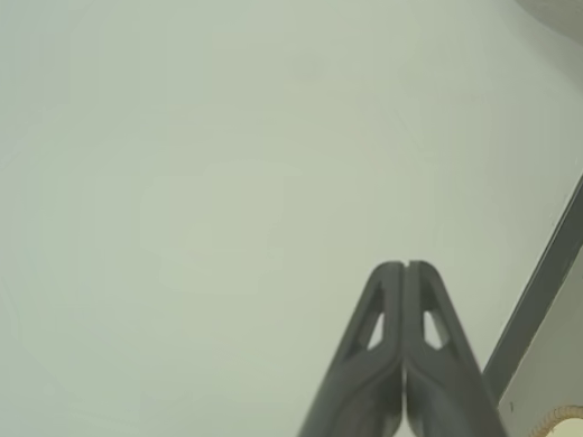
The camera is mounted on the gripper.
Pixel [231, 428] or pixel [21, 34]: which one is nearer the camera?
pixel [21, 34]
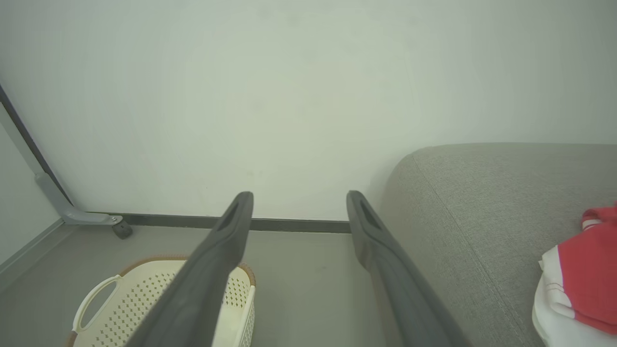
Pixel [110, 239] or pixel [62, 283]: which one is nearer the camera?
pixel [62, 283]
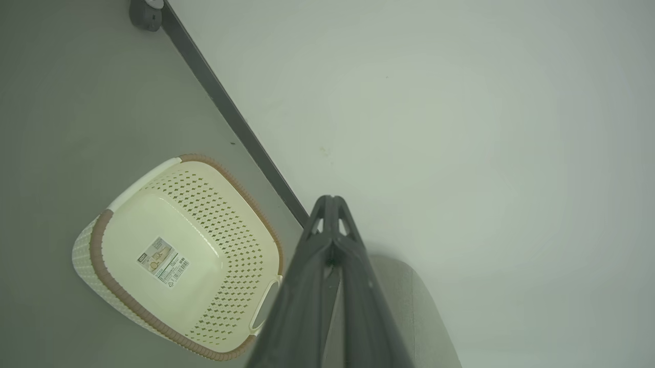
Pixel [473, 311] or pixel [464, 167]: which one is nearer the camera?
pixel [464, 167]
